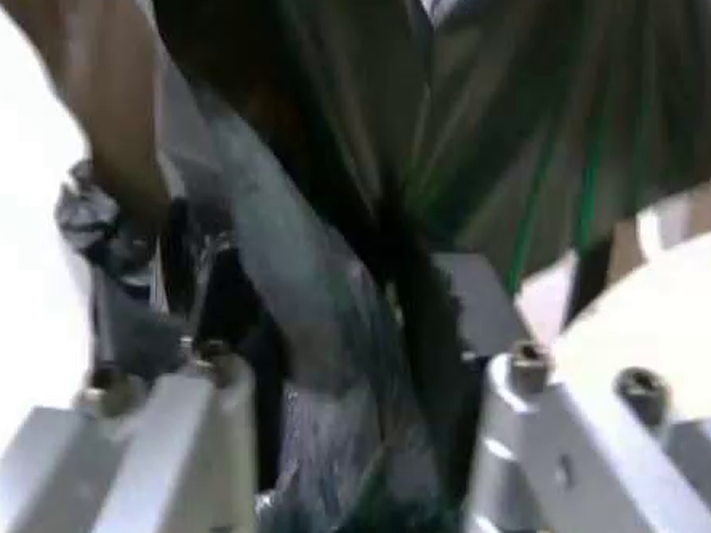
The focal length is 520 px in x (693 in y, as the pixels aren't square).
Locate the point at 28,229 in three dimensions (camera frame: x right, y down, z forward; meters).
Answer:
(-0.313, -0.026, 0.464)

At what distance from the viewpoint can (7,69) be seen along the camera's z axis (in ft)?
1.605

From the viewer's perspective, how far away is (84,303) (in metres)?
0.473

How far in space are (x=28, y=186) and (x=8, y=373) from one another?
0.138 m

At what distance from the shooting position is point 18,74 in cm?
49.4

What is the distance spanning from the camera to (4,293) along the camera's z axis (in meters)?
0.441

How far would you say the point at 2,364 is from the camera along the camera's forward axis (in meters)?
0.428

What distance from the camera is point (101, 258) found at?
0.465 metres

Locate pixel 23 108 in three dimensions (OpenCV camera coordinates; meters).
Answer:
(-0.336, -0.120, 0.488)

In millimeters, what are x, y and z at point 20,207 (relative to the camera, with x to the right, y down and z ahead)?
(-322, -42, 465)

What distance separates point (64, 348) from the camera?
0.455 meters

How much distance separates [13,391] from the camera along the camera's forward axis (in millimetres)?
427

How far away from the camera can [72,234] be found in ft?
1.508
